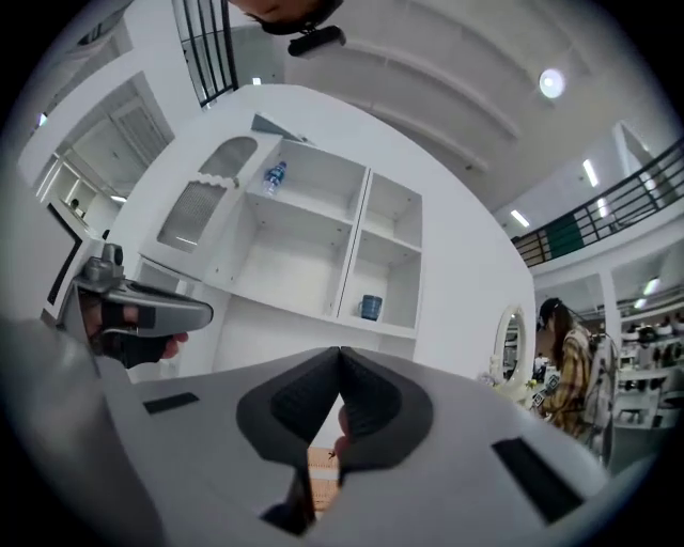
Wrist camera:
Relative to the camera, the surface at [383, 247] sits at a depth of 62.0 cm.
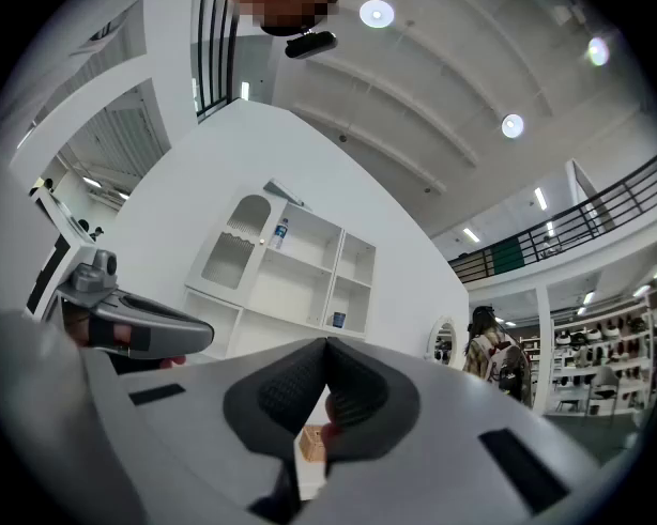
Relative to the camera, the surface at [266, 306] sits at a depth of 94.3 cm.
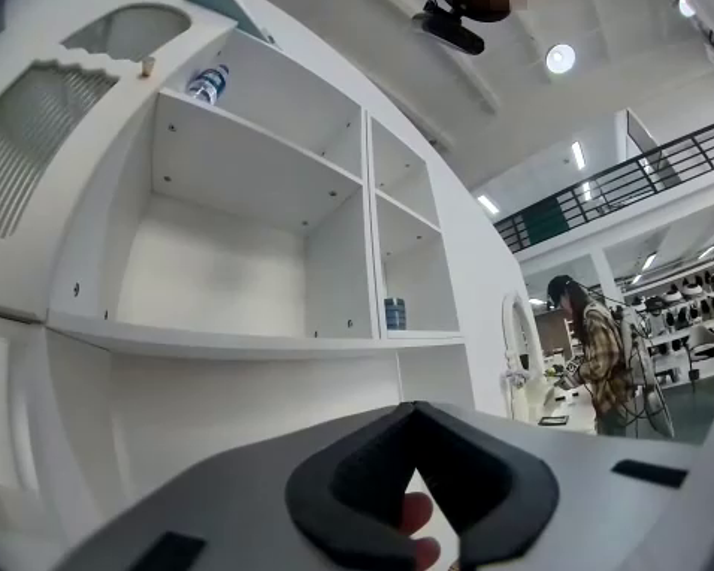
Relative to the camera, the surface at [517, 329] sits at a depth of 138.8 cm.
